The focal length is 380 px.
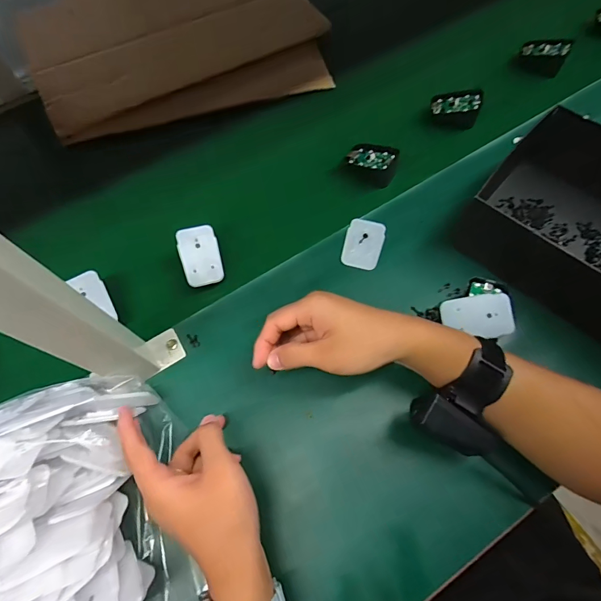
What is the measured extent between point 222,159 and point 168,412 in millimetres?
496

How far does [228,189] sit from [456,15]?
40.15 inches

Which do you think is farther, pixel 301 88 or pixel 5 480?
pixel 301 88

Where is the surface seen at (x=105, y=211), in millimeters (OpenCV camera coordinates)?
(-363, -167, 704)

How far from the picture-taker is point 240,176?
71.5 centimetres

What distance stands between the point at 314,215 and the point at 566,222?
38.4cm

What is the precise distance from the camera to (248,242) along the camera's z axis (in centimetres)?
74.1

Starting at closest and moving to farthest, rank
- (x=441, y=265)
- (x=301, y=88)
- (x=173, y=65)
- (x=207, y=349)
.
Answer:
(x=207, y=349) → (x=441, y=265) → (x=301, y=88) → (x=173, y=65)

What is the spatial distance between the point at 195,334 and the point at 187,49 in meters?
0.558

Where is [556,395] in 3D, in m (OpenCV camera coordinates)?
(0.212, 0.078, 0.311)

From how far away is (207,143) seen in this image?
0.700 m

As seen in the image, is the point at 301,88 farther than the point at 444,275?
Yes

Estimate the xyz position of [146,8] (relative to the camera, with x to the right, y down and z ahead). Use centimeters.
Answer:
(-28.6, -54.2, 69.5)

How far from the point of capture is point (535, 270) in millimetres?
396

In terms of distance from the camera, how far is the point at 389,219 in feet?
1.539

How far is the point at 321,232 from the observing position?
693 mm

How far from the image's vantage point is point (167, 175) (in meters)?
0.716

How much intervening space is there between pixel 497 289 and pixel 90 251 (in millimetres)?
676

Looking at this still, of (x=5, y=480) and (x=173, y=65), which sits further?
(x=173, y=65)

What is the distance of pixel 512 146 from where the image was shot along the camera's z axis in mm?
419

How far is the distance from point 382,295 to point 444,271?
0.085 metres

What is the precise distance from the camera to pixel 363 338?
1.028 ft

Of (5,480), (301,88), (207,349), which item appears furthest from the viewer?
(301,88)
